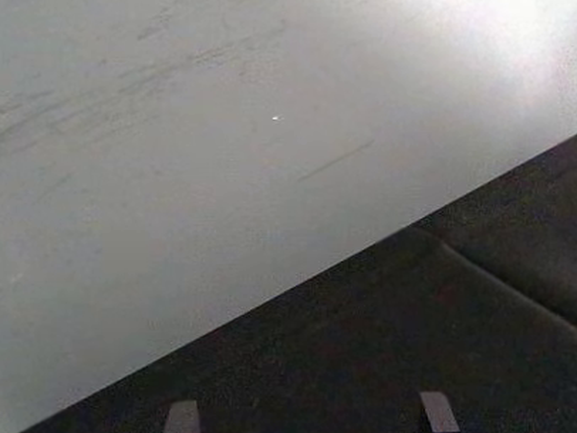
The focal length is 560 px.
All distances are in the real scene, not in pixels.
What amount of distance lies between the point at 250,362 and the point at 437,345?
122 millimetres

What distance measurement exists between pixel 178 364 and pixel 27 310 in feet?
1.15

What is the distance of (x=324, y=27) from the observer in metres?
0.67

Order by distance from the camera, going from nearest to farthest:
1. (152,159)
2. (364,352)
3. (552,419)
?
(552,419), (364,352), (152,159)

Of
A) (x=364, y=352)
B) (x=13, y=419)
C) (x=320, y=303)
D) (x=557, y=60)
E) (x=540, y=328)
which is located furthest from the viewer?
(x=557, y=60)

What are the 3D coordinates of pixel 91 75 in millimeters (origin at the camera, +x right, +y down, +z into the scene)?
(-214, -153, 601)

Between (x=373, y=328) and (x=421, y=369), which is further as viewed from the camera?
(x=373, y=328)

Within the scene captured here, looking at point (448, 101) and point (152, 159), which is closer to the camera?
point (152, 159)

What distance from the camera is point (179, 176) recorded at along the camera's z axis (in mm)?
671

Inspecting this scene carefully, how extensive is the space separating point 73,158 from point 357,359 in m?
0.43

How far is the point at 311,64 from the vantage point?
0.68 metres

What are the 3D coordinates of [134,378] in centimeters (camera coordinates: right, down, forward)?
(-11.1, 11.6, 40.5)

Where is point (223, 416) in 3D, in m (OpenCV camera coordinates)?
(-0.039, 0.121, 0.343)

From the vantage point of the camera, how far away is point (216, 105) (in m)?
0.66

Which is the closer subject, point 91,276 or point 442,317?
point 442,317

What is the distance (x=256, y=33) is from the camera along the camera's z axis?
64.4cm

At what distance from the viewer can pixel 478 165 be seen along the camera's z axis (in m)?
0.82

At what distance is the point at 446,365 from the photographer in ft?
1.04

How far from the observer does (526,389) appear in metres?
0.28

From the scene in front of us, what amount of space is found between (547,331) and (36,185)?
53.4 cm

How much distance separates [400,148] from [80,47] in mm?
422

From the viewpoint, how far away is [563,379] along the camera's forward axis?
0.28 m

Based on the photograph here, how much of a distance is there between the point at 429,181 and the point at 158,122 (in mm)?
389
